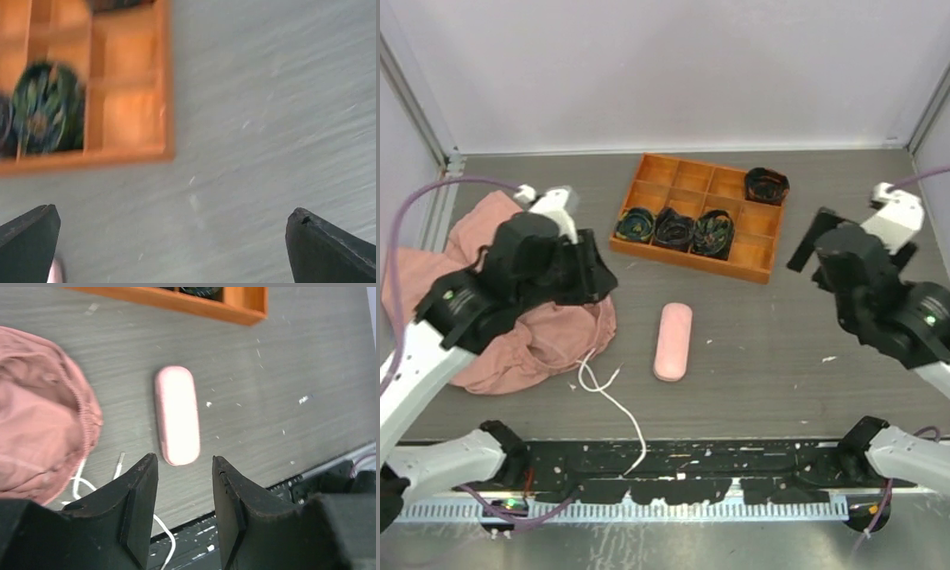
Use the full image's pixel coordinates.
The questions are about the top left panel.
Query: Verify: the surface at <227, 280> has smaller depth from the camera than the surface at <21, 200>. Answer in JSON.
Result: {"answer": true}
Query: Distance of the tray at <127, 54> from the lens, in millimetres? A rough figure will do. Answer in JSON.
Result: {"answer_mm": 510}
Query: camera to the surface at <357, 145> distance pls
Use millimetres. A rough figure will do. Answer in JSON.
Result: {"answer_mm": 427}
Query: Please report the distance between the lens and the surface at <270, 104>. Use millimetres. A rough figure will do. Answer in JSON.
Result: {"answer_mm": 460}
